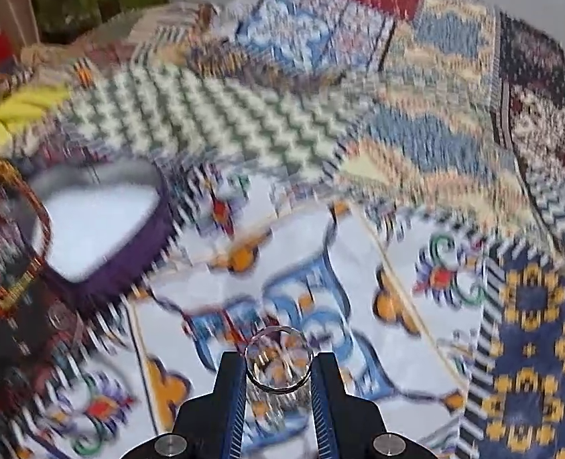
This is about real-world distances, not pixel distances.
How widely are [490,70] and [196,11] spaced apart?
764 mm

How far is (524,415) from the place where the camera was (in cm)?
15.4

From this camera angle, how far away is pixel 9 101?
45.4 cm

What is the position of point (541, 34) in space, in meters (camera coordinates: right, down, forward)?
(0.478, -0.372, 0.597)

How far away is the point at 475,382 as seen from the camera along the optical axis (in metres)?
0.178

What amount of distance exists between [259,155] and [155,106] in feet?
0.414

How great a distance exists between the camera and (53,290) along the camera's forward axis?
227mm

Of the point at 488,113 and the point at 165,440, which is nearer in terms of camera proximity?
the point at 165,440

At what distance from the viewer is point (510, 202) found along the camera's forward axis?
0.300 meters

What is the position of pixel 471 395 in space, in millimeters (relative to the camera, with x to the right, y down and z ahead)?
(92, 78, 173)

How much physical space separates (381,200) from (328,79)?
0.988 ft

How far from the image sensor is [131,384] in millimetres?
190

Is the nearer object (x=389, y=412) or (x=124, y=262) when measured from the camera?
(x=389, y=412)

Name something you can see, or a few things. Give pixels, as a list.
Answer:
- silver ring (279,368)

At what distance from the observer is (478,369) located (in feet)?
0.606

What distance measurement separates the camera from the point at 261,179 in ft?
0.851

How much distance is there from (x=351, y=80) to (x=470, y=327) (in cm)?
37.5

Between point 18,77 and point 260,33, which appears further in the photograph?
point 18,77
